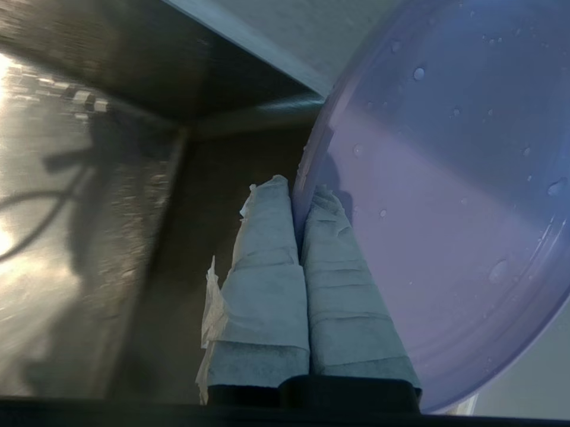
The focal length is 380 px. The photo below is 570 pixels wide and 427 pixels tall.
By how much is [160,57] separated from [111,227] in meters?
0.191

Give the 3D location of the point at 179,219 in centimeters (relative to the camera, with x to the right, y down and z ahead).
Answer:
(-10.5, 0.6, 37.2)

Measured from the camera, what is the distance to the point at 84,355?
0.374m

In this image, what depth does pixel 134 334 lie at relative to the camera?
379 millimetres

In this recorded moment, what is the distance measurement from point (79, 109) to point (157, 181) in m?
0.102

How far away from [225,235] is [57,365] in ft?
0.748

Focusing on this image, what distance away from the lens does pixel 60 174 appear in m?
0.346

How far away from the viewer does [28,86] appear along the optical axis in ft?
1.053

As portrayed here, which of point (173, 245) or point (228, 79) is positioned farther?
point (173, 245)

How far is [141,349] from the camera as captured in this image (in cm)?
36.1

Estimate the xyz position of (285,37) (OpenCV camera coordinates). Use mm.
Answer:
(0, -108, 236)

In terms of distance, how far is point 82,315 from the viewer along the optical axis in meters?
0.370

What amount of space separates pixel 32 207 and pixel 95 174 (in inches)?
2.53

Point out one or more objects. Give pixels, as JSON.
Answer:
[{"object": "lilac plate", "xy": [468, 196]}]

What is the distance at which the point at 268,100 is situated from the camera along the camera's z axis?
0.945 feet

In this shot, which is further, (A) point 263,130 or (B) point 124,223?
(B) point 124,223

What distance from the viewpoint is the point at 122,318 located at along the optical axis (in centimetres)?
39.2

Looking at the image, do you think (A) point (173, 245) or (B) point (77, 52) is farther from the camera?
(A) point (173, 245)
